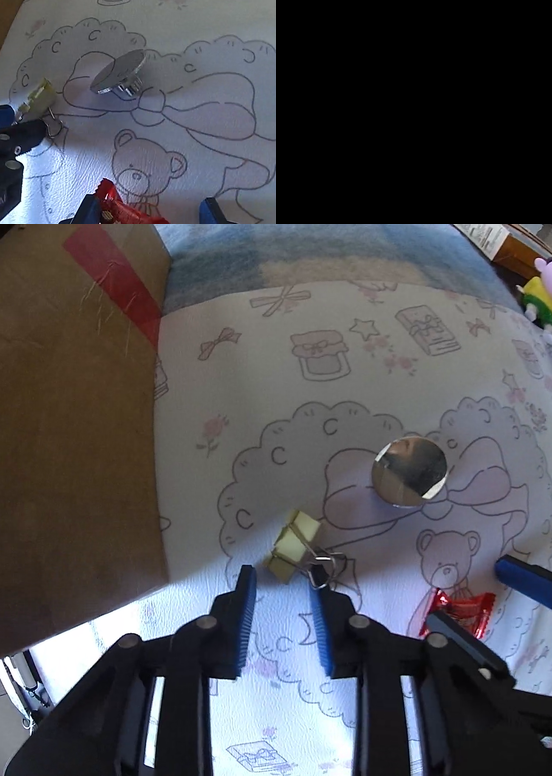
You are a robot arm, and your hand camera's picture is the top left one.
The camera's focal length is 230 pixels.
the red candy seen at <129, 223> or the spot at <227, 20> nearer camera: the red candy seen at <129, 223>
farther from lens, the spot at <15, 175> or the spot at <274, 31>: the spot at <274, 31>
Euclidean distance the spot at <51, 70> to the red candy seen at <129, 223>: 118 mm
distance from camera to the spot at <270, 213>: 103 mm
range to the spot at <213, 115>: 124 mm
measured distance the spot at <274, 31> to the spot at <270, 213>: 114 mm
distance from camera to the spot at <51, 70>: 159 mm
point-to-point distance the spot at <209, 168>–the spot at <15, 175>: 98 mm
